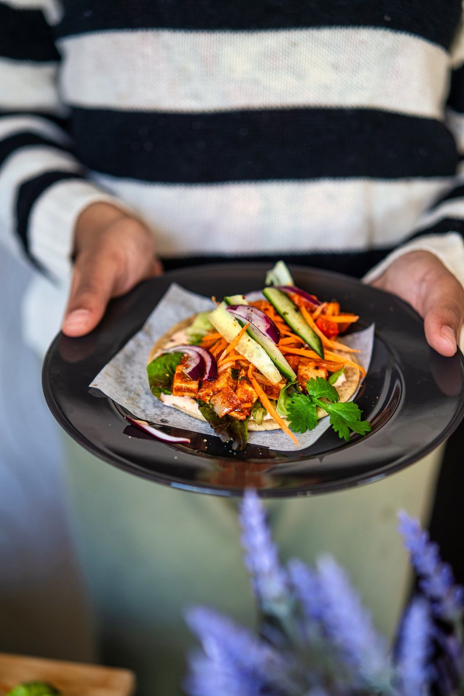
Question: I'd like to know the width of the knit cuff located at x=62, y=223. Measure in inches.
Answer: About 3.1 inches.

Question: What's the real length of the sliced red onion located at x=156, y=431, longest dimension in inches?
Answer: About 1.5 inches.

Question: Give me a length estimate for the tortilla. Measure in inches.
Answer: About 5.2 inches.

Question: In the real world, how wide is the cucumber slice located at x=264, y=342 in inches?
Answer: About 0.7 inches.

